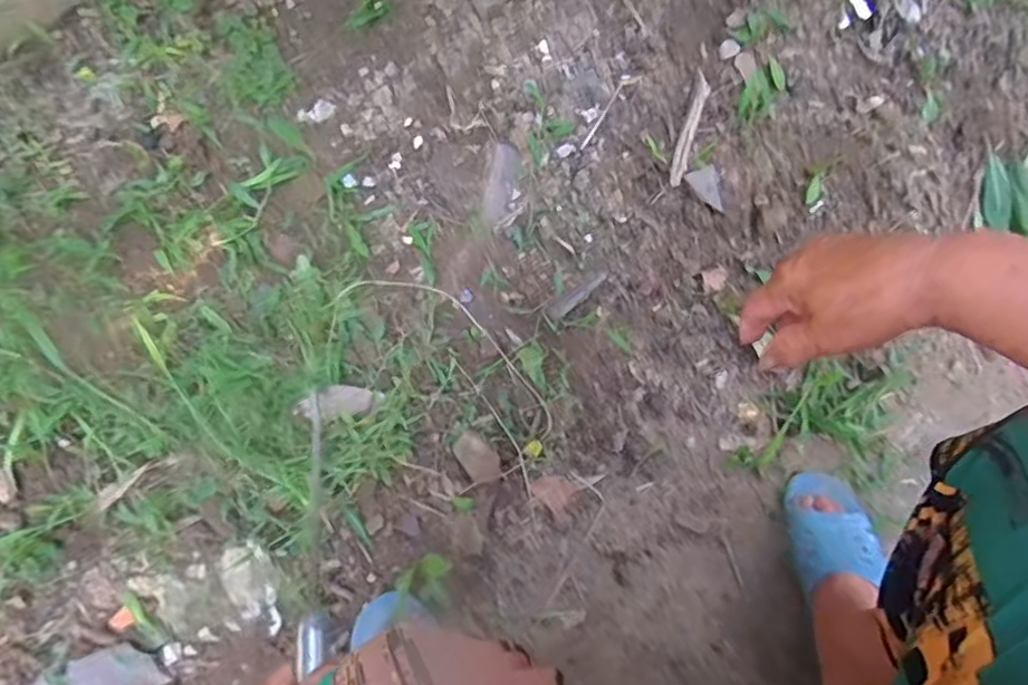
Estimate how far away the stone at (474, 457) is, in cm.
65.0
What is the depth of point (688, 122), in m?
0.70
